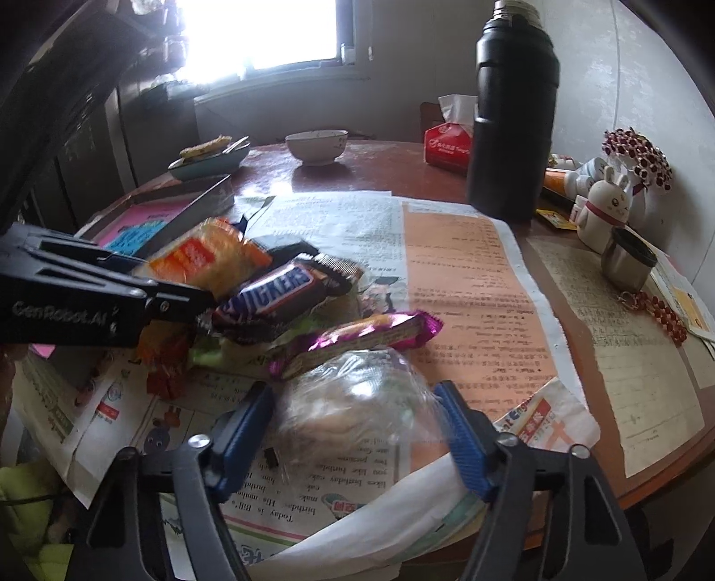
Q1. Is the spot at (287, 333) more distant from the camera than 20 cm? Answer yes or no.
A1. No

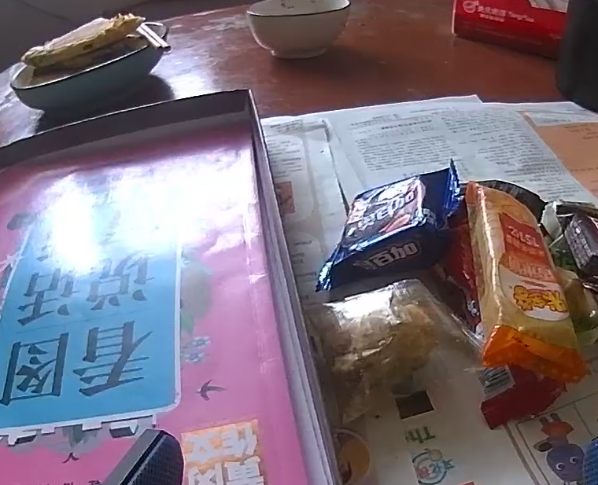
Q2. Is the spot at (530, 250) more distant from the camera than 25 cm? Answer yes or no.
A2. No

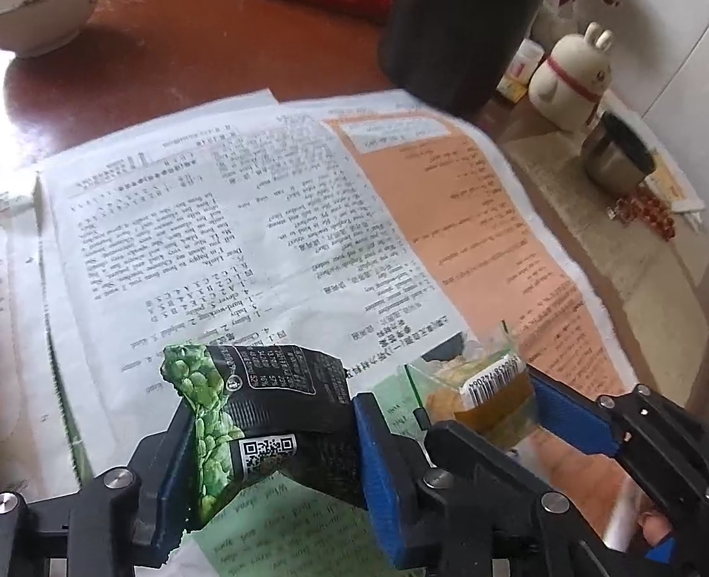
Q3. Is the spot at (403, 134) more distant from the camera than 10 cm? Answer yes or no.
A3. Yes

